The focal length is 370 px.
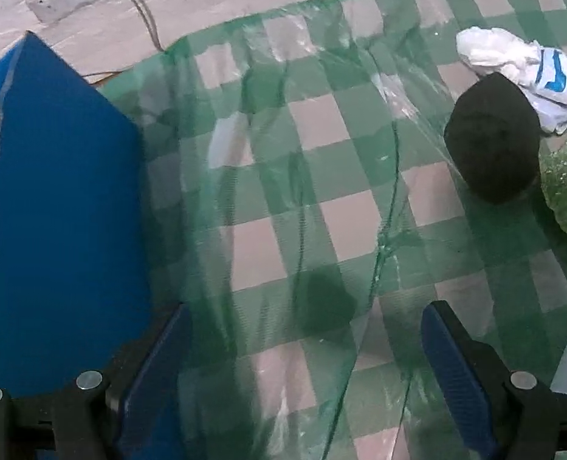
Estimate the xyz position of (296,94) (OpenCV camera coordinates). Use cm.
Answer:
(0.7, -8.5, 22.3)

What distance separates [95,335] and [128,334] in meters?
0.03

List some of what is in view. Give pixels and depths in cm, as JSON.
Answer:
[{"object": "blue-edged cardboard box", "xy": [63, 209], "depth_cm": 14.7}]

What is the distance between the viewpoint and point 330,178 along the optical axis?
0.21 metres

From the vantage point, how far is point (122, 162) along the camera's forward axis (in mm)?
210

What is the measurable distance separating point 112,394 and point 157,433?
105 millimetres

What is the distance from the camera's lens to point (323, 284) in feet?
0.62

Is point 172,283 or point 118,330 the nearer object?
point 118,330

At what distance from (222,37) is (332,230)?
160 millimetres

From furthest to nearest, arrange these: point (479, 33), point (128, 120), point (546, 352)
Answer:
point (128, 120)
point (479, 33)
point (546, 352)

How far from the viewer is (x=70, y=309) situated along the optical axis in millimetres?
133

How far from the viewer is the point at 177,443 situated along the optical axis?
163 mm

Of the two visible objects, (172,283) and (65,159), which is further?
(172,283)

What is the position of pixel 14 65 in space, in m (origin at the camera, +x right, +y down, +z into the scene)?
(-0.129, -0.074, 0.130)

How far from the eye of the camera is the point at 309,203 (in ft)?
0.66

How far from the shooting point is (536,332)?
0.523 feet

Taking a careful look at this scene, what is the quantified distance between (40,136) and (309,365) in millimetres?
168

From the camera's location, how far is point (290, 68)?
0.23 meters
